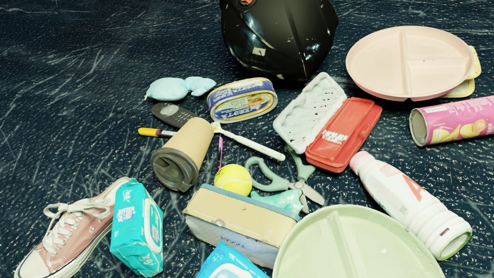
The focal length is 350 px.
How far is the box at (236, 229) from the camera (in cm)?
52.9
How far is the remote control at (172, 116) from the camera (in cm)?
79.3
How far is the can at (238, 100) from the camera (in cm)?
75.6
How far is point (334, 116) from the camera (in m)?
0.637
